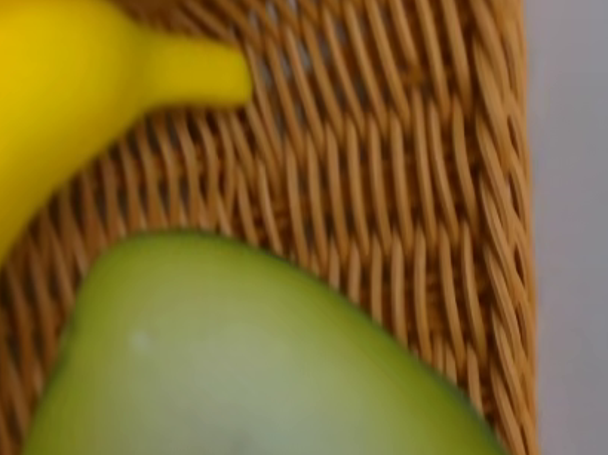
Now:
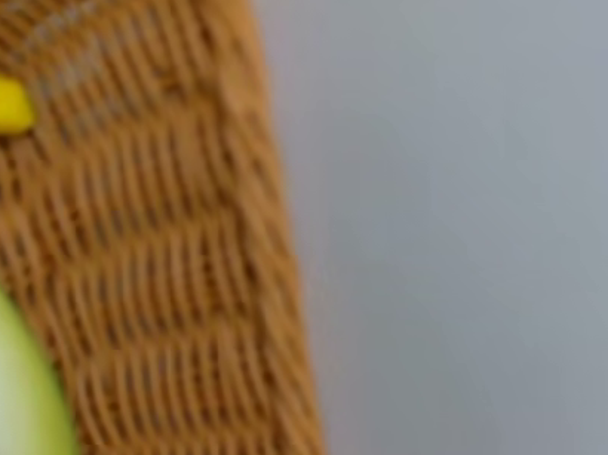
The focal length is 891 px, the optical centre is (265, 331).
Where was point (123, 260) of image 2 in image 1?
[331, 269]
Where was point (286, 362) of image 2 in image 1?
[512, 402]
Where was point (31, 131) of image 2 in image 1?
[246, 112]
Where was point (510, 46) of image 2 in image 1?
out of view
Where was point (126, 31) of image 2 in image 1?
[375, 14]
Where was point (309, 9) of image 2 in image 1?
[591, 1]
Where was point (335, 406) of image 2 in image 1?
[550, 454]
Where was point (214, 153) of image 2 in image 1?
[461, 159]
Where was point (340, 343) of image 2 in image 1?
[568, 384]
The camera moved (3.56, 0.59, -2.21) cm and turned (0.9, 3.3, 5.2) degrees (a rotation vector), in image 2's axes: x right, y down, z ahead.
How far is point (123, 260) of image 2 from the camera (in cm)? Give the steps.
In image 1: (331, 269)
Lens distortion: small
With the camera's turn undone = (331, 269) rotated by (-0.9, -3.3, -5.2) degrees = (274, 280)
Shift in x = 274 - 123 = 151 px
Pixels from centre = 274 - 265 = 9 px
Depth = (focal length * move right - pixels from centre * move ahead) / shift = (891 * 3.56 - 9 * (-2.21)) / 151 = (3171.96 - (-19.89)) / 151 = 3191.85 / 151 = 21.1 cm
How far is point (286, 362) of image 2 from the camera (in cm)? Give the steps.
In image 1: (512, 402)
Lens distortion: small
With the camera's turn undone = (512, 402) rotated by (-0.9, -3.3, -5.2) degrees = (464, 395)
Shift in x = 464 - 286 = 178 px
Pixels from centre = 464 - 265 = 199 px
Depth = (focal length * move right - pixels from centre * move ahead) / shift = (891 * 3.56 - 199 * (-2.21)) / 178 = (3171.96 - (-439.79)) / 178 = 3611.75 / 178 = 20.3 cm
